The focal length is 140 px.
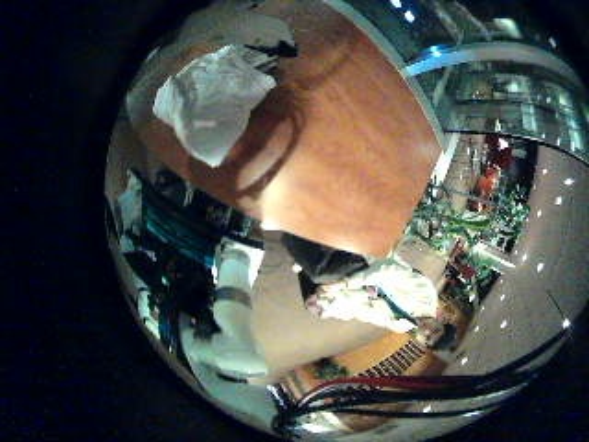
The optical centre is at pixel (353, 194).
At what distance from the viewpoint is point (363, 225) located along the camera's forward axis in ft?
1.49

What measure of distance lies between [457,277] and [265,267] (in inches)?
224.88

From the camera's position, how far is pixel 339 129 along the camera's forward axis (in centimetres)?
32.8

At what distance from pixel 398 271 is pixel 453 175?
2.86m

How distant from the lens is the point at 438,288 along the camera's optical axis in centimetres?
461.4

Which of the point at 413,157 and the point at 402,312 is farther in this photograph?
the point at 402,312

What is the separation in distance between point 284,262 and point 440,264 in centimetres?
453.4

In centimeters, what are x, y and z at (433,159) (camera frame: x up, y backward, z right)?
(16.5, -58.2, 37.7)

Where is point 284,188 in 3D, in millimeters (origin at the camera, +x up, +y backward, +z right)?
(13, -297, -158)

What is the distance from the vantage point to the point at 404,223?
578 millimetres

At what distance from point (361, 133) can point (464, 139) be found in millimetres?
3621

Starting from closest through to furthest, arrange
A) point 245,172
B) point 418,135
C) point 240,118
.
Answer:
point 240,118 < point 245,172 < point 418,135

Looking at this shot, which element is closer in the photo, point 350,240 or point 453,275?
point 350,240

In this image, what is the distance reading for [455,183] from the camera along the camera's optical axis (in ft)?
9.13

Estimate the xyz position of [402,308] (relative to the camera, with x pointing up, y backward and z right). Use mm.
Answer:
(-700, -666, 302)

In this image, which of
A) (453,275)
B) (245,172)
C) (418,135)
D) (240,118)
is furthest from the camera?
(453,275)

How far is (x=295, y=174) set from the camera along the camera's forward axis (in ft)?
0.99

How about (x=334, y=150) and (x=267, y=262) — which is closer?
(x=334, y=150)

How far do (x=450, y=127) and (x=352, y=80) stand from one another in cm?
111.2

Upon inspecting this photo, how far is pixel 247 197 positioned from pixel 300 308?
1.86 m

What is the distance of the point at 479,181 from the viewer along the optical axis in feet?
11.30

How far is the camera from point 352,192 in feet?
1.30

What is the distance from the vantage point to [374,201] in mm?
451
